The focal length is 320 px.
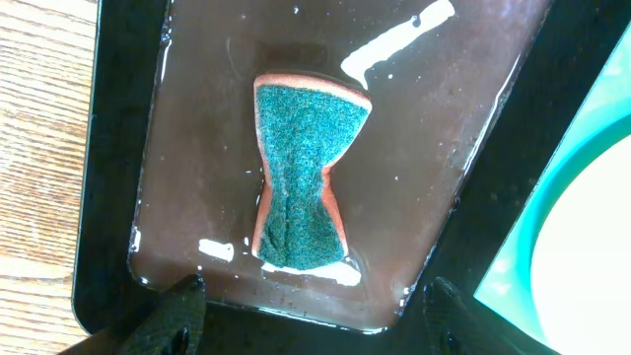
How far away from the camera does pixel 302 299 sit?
0.665ft

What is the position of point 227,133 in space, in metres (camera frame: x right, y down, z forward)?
(-0.046, -0.023, 0.165)

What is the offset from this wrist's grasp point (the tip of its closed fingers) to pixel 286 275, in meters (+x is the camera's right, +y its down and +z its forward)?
(-0.018, 0.026, 0.101)

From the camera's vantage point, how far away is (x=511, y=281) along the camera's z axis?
0.206 metres

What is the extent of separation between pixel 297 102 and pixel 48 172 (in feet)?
0.470

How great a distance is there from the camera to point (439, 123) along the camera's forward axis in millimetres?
168

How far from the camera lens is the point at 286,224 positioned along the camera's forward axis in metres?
0.158

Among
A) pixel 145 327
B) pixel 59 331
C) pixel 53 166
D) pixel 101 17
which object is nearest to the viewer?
pixel 145 327

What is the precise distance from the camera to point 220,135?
0.165 m

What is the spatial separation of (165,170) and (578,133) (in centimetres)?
22.4

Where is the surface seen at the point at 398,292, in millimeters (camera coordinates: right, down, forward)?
(52, 73, 204)

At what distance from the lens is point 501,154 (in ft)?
0.538

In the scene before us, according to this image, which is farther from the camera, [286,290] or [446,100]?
[286,290]

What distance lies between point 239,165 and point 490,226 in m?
0.134

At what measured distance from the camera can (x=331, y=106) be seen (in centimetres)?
13.7

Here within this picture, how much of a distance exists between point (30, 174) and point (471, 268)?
0.242 m

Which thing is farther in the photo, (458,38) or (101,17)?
(458,38)

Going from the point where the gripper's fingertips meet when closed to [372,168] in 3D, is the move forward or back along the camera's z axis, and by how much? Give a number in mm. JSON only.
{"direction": "forward", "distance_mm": 79}

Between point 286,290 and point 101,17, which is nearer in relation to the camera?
point 101,17

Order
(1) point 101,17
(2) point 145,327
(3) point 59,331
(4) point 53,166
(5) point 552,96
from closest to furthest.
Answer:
(2) point 145,327
(1) point 101,17
(5) point 552,96
(4) point 53,166
(3) point 59,331

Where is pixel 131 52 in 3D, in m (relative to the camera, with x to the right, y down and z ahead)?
(-0.075, -0.051, 0.129)

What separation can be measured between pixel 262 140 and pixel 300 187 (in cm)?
2.8

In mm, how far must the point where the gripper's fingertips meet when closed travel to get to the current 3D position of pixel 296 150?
67

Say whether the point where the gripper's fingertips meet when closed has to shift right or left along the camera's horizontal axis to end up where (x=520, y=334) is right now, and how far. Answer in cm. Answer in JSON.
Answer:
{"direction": "right", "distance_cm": 4.0}

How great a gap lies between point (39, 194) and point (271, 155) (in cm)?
13.6

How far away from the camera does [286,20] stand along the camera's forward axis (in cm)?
14.8

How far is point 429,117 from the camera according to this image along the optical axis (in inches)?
6.55
